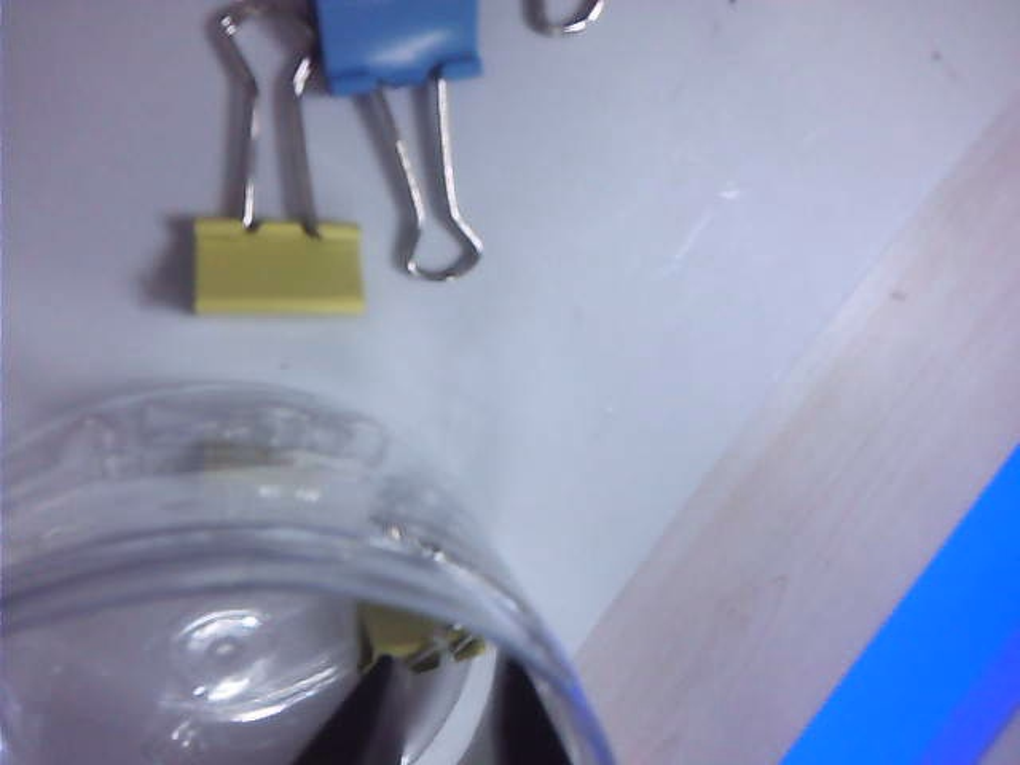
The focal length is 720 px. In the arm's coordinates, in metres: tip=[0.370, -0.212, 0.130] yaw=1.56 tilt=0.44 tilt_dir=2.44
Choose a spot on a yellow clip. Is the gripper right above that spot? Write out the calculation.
Yellow clip: at (266, 270)
Where the gripper would land: (411, 554)
Error right in the image: about -0.023 m
Error up in the image: about 0.051 m
Image right, in the arm's axes = (cos(yaw), sin(yaw)) = (cos(1.56), sin(1.56)) = (0.011, 1.000)
Image up, in the arm's axes = (-sin(yaw), cos(yaw)) = (-1.000, 0.011)
Move = error right * image right + error up * image up = -0.023 * (0.011, 1.000) + 0.051 * (-1.000, 0.011) = (-0.051, -0.022) m
New position = tip + move = (0.370, -0.212) + (-0.051, -0.022) = (0.319, -0.234) m
Length of the move = sqrt((-0.051)^2 + (-0.022)^2) = 0.056 m
Lined up (within 0.02 m)? 0.056 >= 0.02, so no
